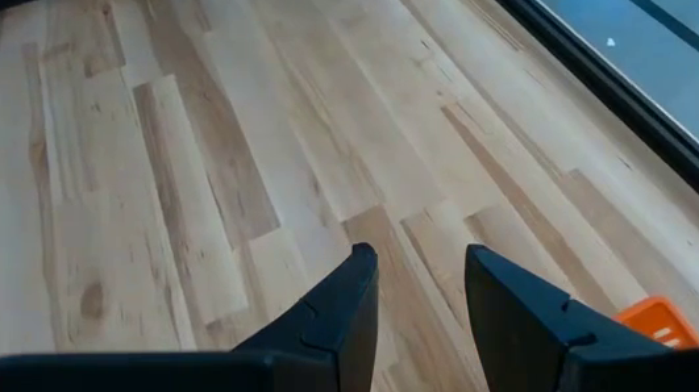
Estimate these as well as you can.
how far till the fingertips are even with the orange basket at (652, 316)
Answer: 11.5 centimeters
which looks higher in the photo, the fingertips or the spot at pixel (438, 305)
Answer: the fingertips
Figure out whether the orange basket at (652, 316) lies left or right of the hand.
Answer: right
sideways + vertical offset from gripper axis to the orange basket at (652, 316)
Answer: 14.8 centimeters right / 10.5 centimeters down
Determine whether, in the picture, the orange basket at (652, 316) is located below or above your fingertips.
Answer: below
